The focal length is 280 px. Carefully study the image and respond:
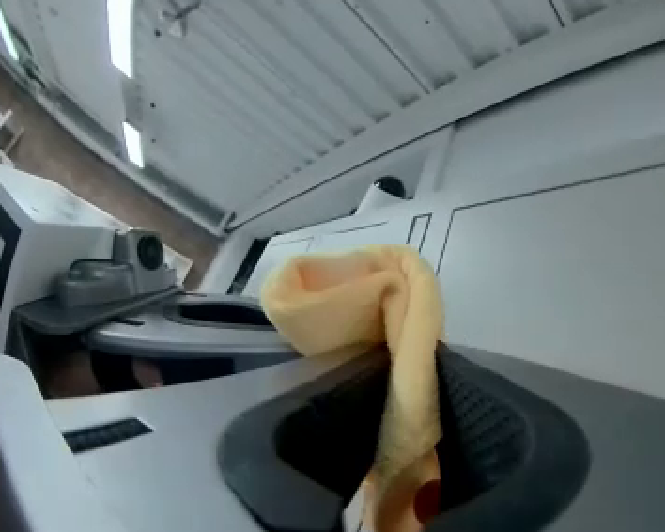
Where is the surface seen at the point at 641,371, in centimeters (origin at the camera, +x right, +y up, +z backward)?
(14.8, -6.6, -9.2)

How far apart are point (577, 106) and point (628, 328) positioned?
3.186 ft

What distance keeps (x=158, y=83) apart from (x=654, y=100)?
348.5 cm

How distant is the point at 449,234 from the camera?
254 mm

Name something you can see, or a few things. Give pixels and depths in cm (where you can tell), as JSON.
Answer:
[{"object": "cloth", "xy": [352, 288]}, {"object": "plain locker door", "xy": [630, 266], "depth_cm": 11.1}]

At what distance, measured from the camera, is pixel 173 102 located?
8.233 ft

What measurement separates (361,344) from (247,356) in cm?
4.1

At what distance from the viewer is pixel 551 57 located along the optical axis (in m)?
0.628

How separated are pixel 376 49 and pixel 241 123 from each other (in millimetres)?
1577

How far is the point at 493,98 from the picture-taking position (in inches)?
35.89

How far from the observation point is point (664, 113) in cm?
34.9

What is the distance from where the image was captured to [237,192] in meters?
4.062

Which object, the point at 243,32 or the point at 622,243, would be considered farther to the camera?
the point at 243,32

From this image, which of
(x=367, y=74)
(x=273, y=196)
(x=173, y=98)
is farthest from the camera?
(x=273, y=196)

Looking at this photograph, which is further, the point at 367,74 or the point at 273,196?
the point at 273,196

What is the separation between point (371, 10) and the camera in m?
0.953

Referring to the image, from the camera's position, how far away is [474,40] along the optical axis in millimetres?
866

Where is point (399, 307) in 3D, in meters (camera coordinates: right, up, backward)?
(0.023, -0.015, -0.102)
